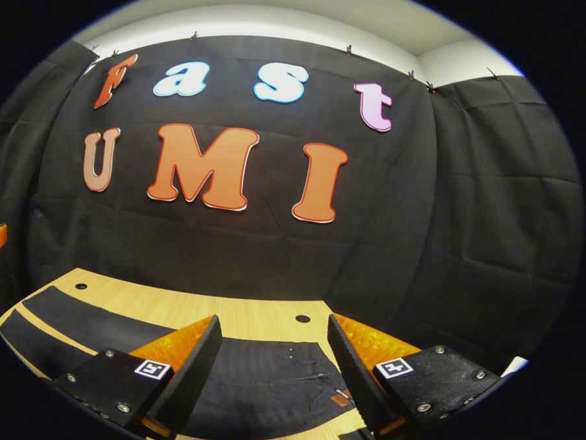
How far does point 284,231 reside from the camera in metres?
0.696

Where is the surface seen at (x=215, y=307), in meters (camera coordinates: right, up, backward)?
(-0.257, -0.337, -0.613)

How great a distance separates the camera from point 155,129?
0.546 m

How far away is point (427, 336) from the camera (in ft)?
1.974

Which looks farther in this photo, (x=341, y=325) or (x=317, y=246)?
(x=317, y=246)

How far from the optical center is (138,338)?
1.011 ft

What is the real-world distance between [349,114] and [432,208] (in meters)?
0.596

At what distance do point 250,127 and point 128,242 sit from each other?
64.7 cm

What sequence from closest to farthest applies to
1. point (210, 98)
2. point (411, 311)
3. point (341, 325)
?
1. point (341, 325)
2. point (210, 98)
3. point (411, 311)

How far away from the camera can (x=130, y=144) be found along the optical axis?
0.530 m

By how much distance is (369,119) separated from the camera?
760mm

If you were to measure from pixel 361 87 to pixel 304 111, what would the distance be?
38.1cm

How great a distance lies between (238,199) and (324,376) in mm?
612

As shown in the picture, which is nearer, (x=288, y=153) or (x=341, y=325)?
(x=341, y=325)

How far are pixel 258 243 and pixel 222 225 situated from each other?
0.138m

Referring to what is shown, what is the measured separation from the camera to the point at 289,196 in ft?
2.250

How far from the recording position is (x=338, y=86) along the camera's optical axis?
0.718 metres

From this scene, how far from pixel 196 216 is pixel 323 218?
42.5 cm

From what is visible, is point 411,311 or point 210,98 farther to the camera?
point 411,311

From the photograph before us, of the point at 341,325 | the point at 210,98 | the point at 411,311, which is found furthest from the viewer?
the point at 411,311

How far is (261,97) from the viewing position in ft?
2.087

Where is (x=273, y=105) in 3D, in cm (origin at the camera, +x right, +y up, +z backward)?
(-5.9, 46.9, -64.8)

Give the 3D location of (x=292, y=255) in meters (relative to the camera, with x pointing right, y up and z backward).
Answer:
(-0.001, -0.140, -0.724)
